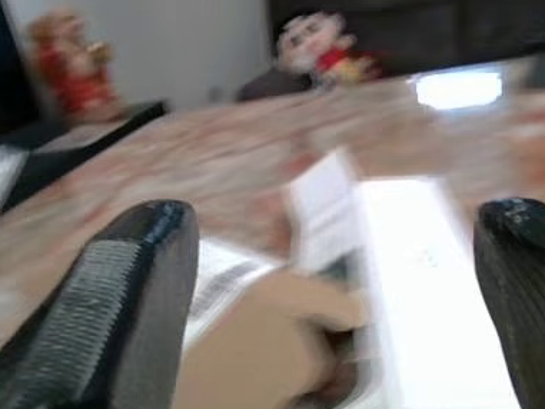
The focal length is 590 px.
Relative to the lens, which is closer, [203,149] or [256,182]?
[256,182]

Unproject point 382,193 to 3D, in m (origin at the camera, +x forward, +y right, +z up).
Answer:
(0.434, 0.082, 0.009)

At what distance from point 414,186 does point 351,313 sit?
184mm

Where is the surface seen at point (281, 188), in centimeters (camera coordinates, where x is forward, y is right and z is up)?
(59.4, 0.9, 1.8)

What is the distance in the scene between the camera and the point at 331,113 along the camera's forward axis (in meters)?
0.86

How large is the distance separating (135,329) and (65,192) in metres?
0.75

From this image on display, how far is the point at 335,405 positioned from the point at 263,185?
1.275 feet

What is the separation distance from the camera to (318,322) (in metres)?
0.29

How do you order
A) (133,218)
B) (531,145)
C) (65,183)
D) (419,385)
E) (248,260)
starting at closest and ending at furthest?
(133,218) < (419,385) < (248,260) < (531,145) < (65,183)

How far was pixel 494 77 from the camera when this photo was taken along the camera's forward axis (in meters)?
0.85

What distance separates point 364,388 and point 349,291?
76 mm

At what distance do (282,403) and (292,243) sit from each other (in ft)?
0.69

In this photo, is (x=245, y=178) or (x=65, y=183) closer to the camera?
(x=245, y=178)

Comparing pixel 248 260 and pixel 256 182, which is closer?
pixel 248 260

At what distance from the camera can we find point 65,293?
0.224 feet

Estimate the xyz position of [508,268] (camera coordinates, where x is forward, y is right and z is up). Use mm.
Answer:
(87, 36, -9)

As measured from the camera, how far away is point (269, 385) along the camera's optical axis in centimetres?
27.1

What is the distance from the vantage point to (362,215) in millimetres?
397

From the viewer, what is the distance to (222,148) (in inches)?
31.55

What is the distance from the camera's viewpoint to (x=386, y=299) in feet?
0.96

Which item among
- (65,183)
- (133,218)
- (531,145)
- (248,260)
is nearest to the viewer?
(133,218)

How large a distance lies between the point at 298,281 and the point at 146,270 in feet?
0.87

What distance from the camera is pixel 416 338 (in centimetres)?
25.8
